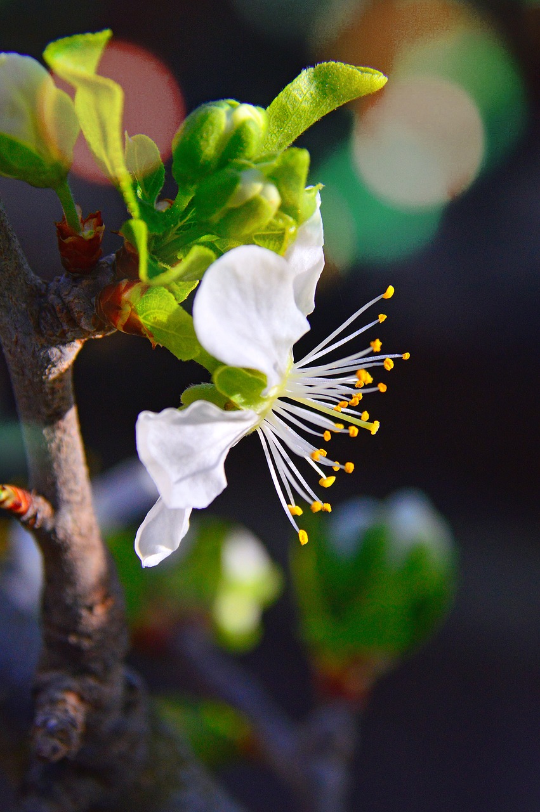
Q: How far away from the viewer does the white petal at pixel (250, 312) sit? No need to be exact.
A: 62 millimeters.
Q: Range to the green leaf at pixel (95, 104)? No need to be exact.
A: 58 millimeters.
